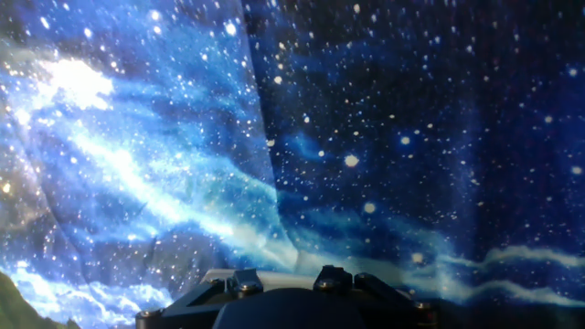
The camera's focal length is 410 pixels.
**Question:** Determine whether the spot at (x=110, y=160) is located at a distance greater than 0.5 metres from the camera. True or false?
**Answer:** False

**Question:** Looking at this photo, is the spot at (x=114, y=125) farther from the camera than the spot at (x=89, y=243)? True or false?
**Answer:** False

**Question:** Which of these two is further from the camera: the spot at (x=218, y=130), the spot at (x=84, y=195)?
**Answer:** spot at (x=84, y=195)

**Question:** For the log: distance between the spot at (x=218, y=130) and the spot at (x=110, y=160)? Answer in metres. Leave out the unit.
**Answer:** 0.10

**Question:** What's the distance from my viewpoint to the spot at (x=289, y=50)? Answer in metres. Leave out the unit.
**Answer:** 0.26

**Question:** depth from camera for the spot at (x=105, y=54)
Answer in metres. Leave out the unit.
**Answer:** 0.28

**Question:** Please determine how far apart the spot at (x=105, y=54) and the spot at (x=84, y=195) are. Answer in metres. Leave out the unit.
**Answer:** 0.12

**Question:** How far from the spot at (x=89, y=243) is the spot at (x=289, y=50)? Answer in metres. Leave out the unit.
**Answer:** 0.25

